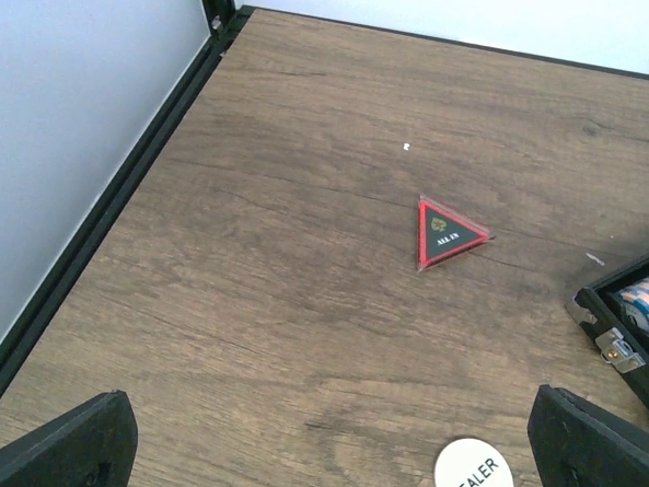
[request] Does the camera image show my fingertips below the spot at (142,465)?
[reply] no
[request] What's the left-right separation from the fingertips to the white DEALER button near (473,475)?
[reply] right: 8.7 centimetres
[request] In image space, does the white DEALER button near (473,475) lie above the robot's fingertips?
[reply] no
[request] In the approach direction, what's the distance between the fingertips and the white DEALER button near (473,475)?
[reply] about 10.9 centimetres
